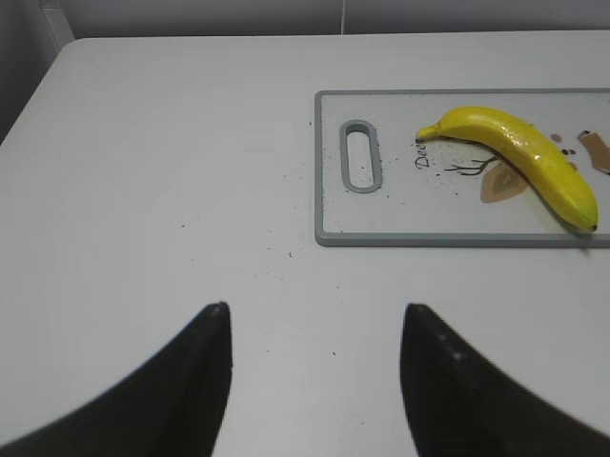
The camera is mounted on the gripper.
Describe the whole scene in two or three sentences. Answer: A yellow banana lies on a grey-rimmed cutting board with a slot-shaped handle hole, and the board rests on a plain white surface. Some dark and brown markings show on the board near the fruit. Two dark, blurry gripper fingers reach in from the bottom edge.
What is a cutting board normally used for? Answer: It gives a surface for chopping and slicing food.
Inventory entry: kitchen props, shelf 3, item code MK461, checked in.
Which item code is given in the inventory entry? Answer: MK461
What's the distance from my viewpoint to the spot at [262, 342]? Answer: Approximately 361mm.
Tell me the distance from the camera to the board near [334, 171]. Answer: I'd estimate 473mm.
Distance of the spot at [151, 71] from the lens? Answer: Approximately 599mm.
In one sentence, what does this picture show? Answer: It shows a robot gripper's view of a white surface with a banana on a grey-edged board.
